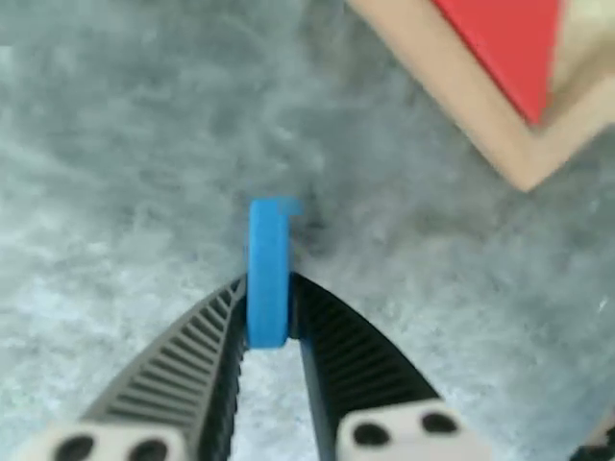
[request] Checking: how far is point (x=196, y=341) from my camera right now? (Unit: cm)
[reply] 9.8 cm.
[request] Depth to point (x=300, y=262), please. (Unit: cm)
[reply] 12.1 cm.
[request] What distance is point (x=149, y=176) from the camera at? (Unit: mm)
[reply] 103 mm.
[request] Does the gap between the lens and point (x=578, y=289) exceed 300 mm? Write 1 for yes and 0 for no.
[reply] 0
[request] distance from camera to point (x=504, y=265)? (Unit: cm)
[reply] 13.1 cm.
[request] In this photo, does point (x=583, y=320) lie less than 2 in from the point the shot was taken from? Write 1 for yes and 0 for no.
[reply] 0
